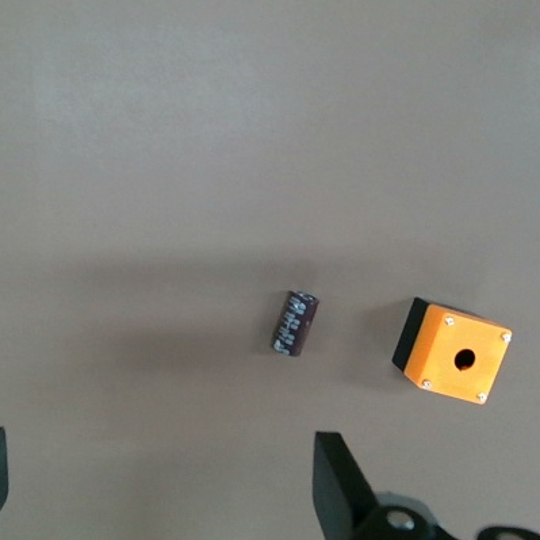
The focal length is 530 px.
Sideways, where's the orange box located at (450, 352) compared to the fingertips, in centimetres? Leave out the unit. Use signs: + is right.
+25.1
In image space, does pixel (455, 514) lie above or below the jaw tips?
below
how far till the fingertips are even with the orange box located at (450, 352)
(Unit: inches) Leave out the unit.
12.6
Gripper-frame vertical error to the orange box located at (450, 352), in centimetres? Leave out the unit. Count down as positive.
+7.2
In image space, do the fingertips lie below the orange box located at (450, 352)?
yes
